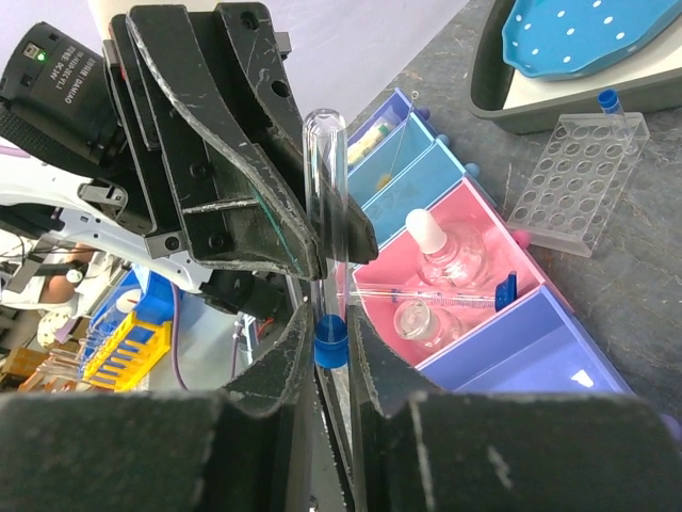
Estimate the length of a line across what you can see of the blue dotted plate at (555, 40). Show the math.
Physical span ≈ 15.9 cm
Edges: (503, 40), (651, 40)
Span in pixels = 651 - 503 = 148 px
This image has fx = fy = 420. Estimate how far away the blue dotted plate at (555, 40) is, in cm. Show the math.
Distance = focal length * physical span / span in pixels = 420 * 15.9 / 148 = 45.1 cm
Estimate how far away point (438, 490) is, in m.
0.033
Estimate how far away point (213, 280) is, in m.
0.592
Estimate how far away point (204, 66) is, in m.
0.150
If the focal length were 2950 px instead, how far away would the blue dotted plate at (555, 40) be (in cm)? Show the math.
Distance = focal length * physical span / span in pixels = 2950 * 15.9 / 148 = 316.9 cm
